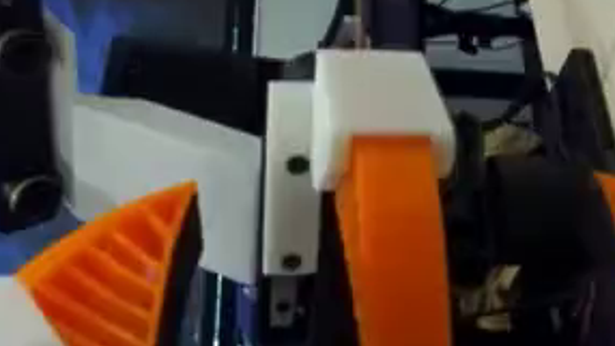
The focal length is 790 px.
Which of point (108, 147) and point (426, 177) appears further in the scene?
point (108, 147)

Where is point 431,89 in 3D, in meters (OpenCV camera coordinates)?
(0.035, -0.024, 0.221)

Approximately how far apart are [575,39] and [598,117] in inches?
3.06

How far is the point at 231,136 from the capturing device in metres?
0.302

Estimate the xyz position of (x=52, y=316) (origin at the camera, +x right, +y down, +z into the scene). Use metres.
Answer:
(-0.051, 0.029, 0.166)

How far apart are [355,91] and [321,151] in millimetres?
19

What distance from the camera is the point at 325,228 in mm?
270

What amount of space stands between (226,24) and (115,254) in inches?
96.69

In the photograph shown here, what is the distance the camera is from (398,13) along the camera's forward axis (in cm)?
99.8

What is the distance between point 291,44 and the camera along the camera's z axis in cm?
250.7

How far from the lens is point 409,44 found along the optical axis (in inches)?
36.92

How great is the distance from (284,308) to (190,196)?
125 mm

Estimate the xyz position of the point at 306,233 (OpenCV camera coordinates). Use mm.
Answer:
(0, 21, 273)

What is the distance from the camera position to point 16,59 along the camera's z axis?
0.306 m

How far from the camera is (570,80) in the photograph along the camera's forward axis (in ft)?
1.539

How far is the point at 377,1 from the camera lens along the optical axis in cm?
119.7

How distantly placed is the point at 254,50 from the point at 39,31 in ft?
7.303

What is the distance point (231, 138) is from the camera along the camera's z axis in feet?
0.991
